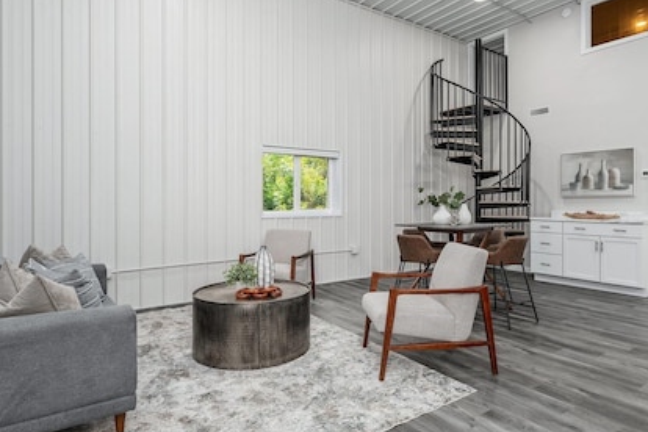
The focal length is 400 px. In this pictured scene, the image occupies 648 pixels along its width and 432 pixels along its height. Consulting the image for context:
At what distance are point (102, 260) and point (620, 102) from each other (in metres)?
7.15

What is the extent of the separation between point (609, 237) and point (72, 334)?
6.02 m

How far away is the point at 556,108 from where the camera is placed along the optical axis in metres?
6.43

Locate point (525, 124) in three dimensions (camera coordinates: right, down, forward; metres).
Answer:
(3.61, -1.65, 6.93)

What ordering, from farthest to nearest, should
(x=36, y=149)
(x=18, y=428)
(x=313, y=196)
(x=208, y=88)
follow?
(x=313, y=196), (x=208, y=88), (x=36, y=149), (x=18, y=428)

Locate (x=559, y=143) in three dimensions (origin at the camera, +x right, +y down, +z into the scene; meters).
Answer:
(3.92, -1.22, 6.41)

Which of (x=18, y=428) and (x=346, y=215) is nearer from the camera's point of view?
(x=18, y=428)

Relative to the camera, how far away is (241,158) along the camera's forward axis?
5.29 m

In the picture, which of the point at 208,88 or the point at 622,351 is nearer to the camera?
the point at 622,351

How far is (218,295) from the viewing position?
3389mm

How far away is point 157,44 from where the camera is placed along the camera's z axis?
468 cm

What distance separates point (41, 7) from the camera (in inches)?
161

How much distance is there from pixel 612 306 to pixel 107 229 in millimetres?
5832

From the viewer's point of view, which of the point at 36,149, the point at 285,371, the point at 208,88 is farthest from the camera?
the point at 208,88

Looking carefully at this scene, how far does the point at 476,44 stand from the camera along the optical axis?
6.92 metres

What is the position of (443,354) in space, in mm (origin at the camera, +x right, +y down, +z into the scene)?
(1001, 1137, 3324)

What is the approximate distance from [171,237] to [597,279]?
5.62m

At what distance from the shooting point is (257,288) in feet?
10.7

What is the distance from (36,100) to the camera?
410 centimetres

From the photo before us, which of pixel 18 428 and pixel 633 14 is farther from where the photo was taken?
pixel 633 14

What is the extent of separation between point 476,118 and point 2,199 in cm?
635

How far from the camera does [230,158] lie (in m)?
5.20

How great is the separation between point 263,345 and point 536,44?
6755mm
